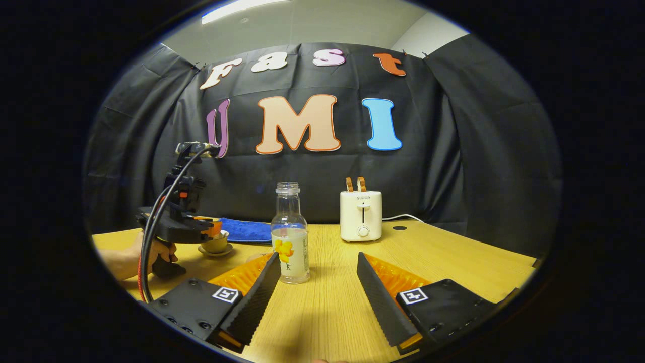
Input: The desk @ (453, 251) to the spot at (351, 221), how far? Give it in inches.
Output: around 12.4 in
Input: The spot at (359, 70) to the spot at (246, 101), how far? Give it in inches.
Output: around 25.5 in
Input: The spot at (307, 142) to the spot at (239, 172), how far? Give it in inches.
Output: around 14.2 in
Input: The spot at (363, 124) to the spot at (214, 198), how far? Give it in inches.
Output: around 33.6 in
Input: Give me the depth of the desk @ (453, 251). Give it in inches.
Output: around 11.0 in
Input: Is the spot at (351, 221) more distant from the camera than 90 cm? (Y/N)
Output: N
